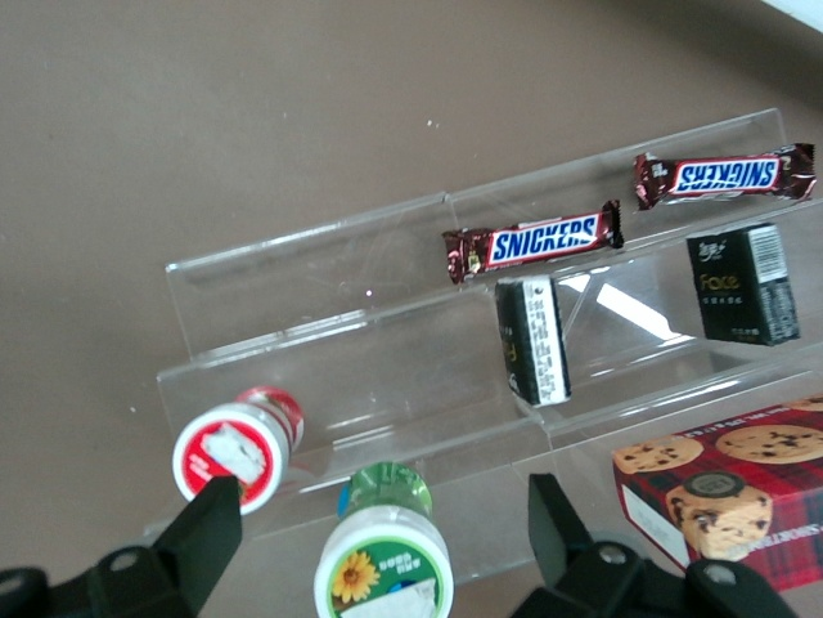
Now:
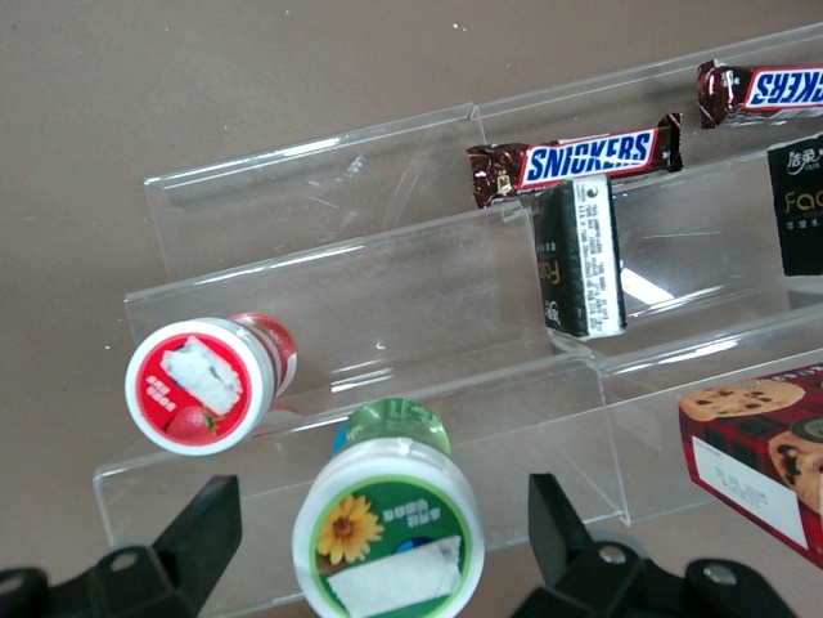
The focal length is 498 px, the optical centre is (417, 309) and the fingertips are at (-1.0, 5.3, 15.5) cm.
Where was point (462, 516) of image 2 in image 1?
[435, 565]
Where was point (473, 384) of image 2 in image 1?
[449, 447]
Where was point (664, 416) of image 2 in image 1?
[603, 465]
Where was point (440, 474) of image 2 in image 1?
[419, 533]
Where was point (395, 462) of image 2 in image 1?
[387, 527]
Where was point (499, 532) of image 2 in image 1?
[472, 566]
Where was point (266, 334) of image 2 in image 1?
[279, 408]
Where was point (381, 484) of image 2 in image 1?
[377, 544]
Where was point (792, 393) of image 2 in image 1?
[694, 450]
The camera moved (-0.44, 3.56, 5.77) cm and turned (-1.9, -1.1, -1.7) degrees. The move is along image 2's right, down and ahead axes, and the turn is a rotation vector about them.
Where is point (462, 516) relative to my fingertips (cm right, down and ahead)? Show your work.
In image 1: (435, 565)
Lens distortion: small
Without the rotation = (435, 565) rotated by (1.9, 1.1, 1.7) degrees = (437, 545)
Parallax in y = 545 - 516 = 29 px
Pixels from centre = 545 - 309 = 236 px
Depth = (focal length * move down - pixels from centre * move ahead) / parallax = (498 * 3.56 - 236 * 5.77) / 29 = (1772.88 - 1361.72) / 29 = 411.16 / 29 = 14.2 cm
Right of the camera = (x - centre x) * depth / focal length = (462 - 417) * 14.2 / 498 = 1.3 cm
Down from the camera = (y - centre y) * depth / focal length = (516 - 309) * 14.2 / 498 = 5.9 cm
Offset = (right, down, depth) - fingertips = (1.3, 5.9, 14.2) - (-1.0, 5.3, 15.5) = (2.3, 0.6, -1.3) cm
Would closing now pinch that exact spot? maybe
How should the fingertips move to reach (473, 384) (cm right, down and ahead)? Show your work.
In image 1: (449, 447)
Lens distortion: small
Without the rotation = (449, 447) rotated by (1.9, 1.1, 1.7) degrees = (454, 431)
Parallax in y = 431 - 384 = 47 px
Pixels from centre = 431 - 309 = 122 px
Depth = (focal length * move down - pixels from centre * move ahead) / parallax = (498 * 3.56 - 122 * 5.77) / 47 = (1772.88 - 703.94) / 47 = 1068.94 / 47 = 22.7 cm
Right of the camera = (x - centre x) * depth / focal length = (473 - 417) * 22.7 / 498 = 2.6 cm
Down from the camera = (y - centre y) * depth / focal length = (384 - 309) * 22.7 / 498 = 3.4 cm
Offset = (right, down, depth) - fingertips = (2.6, 3.4, 22.7) - (-1.0, 5.3, 15.5) = (3.6, -1.9, 7.2) cm
Would closing now pinch that exact spot? no
